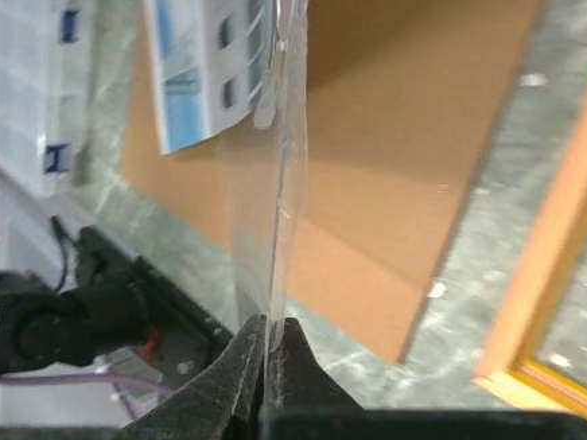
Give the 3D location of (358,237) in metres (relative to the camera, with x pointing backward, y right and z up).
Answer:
(-0.365, 0.041, -0.011)

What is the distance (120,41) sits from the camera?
498mm

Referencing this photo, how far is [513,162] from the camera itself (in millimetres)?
299

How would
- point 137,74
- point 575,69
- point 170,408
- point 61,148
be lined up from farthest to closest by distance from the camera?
point 61,148 > point 137,74 > point 575,69 > point 170,408

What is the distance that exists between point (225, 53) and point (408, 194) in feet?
0.497

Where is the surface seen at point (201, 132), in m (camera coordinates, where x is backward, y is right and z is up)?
(-0.414, -0.064, 0.061)

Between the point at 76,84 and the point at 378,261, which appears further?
the point at 76,84

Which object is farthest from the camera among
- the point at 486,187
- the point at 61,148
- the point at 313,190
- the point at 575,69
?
the point at 61,148

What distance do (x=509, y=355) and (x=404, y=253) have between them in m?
0.083

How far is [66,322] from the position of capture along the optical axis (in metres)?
0.442

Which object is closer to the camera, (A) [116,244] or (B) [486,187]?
(B) [486,187]

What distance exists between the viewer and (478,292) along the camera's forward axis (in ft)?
1.055

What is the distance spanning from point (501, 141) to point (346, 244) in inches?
4.55

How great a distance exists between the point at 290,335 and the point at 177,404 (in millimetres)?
41

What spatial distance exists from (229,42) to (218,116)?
0.048 m

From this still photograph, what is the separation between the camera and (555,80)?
28.1 cm

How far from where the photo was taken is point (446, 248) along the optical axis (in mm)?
330

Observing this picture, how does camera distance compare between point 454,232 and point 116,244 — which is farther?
point 116,244

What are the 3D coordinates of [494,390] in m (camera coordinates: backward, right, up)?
(-0.310, 0.109, -0.093)

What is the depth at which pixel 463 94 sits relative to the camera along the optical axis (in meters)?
0.309

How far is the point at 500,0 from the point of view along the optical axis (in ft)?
0.953

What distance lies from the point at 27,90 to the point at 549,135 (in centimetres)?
44.2

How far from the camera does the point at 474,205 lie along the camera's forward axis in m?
0.316
